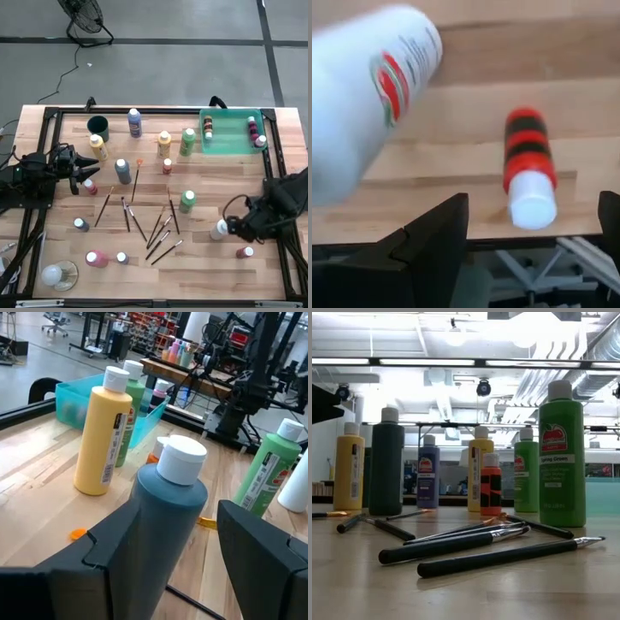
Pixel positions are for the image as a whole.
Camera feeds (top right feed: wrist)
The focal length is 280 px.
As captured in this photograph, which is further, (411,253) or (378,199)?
(378,199)

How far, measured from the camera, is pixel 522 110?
222 millimetres

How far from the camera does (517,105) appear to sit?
22.3 centimetres

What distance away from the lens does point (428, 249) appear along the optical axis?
0.069m

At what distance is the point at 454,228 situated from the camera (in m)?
0.087

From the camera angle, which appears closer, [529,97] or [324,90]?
[324,90]

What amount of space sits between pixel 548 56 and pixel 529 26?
25mm

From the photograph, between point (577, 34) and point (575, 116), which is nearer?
point (577, 34)

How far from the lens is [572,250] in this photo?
288 millimetres

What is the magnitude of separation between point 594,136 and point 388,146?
18.5 centimetres

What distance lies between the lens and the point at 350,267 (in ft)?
0.141

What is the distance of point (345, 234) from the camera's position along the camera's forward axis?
35.5 centimetres

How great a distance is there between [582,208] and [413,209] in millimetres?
182

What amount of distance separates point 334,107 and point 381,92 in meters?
0.023

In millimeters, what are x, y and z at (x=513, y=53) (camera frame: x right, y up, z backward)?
(35, 74, -200)

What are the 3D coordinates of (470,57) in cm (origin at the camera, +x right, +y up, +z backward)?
(0.4, 7.2, -20.7)

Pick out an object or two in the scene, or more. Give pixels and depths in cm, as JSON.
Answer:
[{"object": "red bottle", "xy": [527, 167], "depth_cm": 15.5}]

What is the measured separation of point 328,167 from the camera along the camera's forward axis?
103mm
